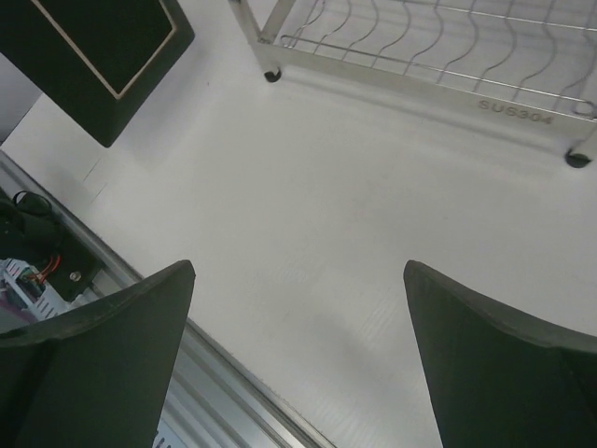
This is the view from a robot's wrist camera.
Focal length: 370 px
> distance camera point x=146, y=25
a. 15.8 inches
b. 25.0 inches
a. 15.8 inches
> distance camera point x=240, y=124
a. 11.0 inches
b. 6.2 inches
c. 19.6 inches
c. 19.6 inches
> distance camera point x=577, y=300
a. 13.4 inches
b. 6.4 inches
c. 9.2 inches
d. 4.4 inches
a. 13.4 inches
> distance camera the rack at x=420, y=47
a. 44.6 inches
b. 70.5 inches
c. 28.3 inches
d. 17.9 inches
d. 17.9 inches
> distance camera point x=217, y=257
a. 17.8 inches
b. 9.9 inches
a. 17.8 inches
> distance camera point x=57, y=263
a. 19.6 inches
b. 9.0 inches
a. 19.6 inches
